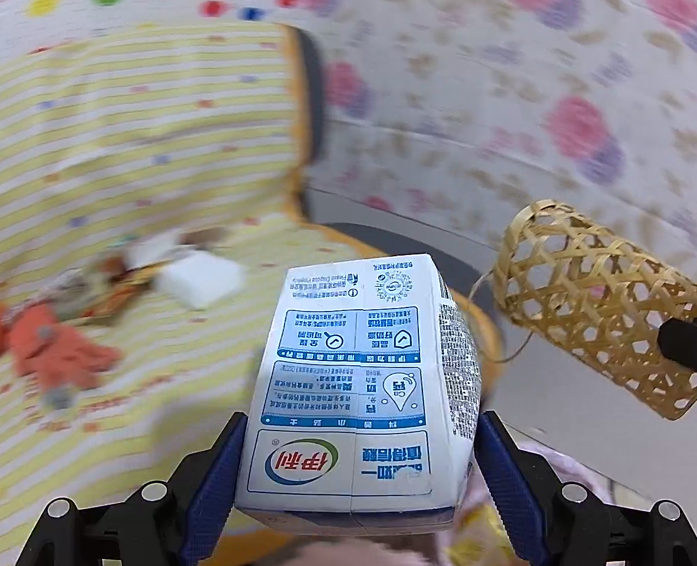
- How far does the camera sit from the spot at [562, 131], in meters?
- 0.489 meters.
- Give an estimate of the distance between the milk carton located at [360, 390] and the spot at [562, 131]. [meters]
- 0.591 meters.
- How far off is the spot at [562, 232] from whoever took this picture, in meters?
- 0.160 meters.
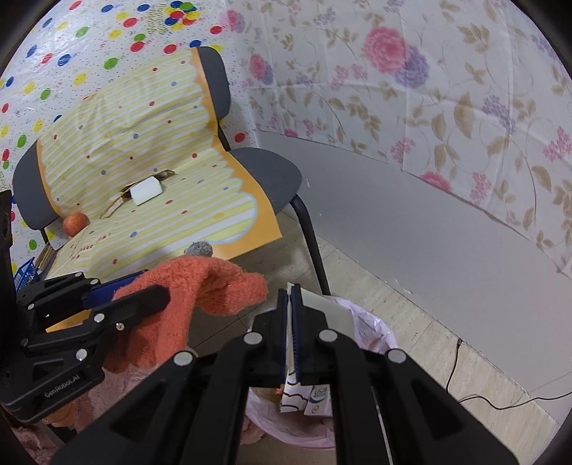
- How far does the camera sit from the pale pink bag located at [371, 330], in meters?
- 0.342 meters.
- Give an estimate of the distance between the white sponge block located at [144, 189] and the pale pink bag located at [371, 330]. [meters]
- 0.528 meters.
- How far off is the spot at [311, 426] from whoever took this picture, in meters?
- 0.294 meters.
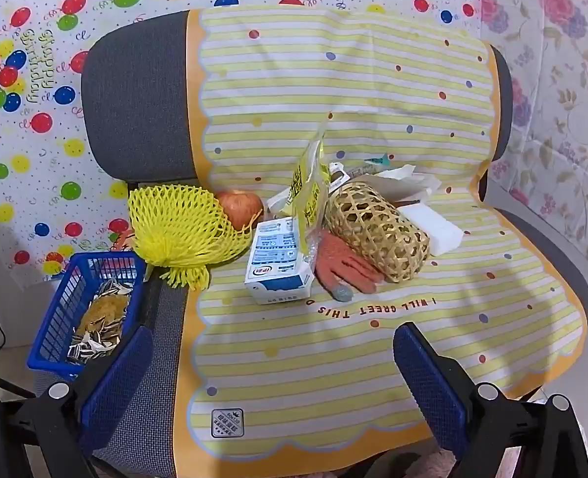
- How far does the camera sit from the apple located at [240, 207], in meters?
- 0.440 meters.
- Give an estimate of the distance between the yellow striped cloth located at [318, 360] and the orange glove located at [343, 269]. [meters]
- 0.118 meters.
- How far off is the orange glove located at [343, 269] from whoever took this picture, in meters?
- 0.357 meters.
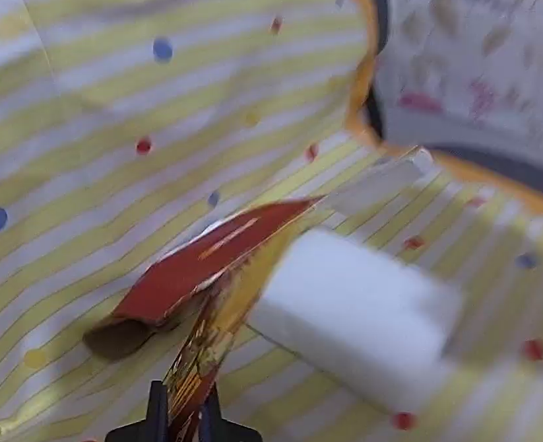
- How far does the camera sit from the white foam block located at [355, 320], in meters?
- 0.183 meters.
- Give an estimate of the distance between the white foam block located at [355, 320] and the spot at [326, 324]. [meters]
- 0.014 meters.
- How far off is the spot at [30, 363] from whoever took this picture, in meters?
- 0.204 meters.
